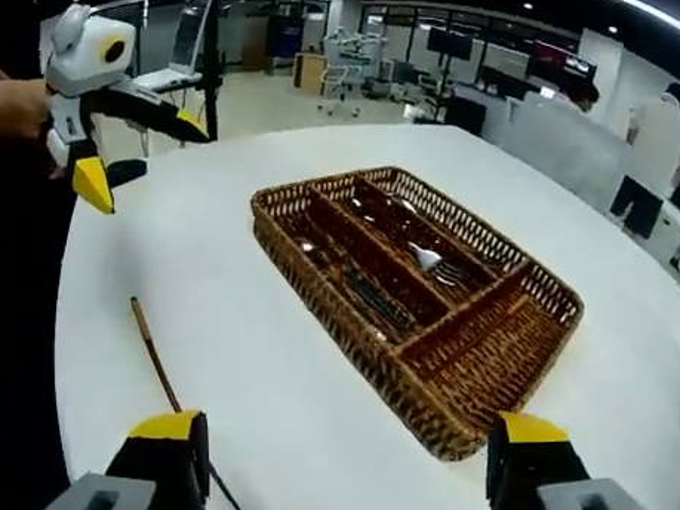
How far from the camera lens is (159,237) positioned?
0.365m

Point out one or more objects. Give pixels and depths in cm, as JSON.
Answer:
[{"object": "basket", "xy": [417, 288], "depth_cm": 29.3}]

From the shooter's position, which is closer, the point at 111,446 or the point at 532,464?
the point at 532,464

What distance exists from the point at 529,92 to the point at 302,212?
1015mm

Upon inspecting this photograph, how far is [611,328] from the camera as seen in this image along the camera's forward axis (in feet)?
1.146

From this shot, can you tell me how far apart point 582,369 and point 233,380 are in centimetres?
39.5

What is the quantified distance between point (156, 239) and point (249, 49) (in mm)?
6396

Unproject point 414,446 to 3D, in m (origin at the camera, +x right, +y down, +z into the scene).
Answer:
(0.058, 0.150, 0.208)

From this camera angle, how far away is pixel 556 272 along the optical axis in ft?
1.450

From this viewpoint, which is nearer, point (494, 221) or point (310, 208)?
point (310, 208)

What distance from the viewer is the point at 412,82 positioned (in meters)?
4.747

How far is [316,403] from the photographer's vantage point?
23.0 centimetres

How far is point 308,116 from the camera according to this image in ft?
11.482

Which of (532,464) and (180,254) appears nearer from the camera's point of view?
(532,464)

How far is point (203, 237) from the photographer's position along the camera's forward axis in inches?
14.75

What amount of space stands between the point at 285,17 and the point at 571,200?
633.3 cm

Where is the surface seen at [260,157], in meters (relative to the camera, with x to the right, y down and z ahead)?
(-0.160, -0.197, 0.594)

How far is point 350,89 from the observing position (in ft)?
13.507
